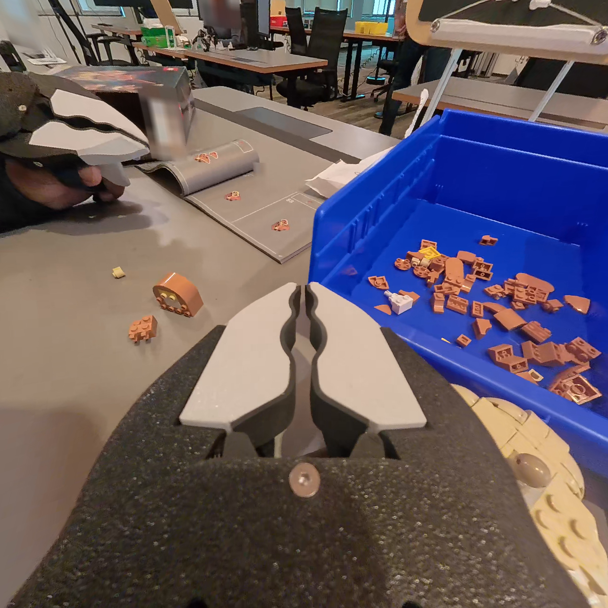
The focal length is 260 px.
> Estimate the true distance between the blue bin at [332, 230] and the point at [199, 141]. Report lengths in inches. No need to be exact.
19 inches.
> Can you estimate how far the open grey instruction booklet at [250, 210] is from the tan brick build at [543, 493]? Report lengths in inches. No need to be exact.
13 inches.
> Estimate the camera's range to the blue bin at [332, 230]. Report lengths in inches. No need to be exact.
6 inches.
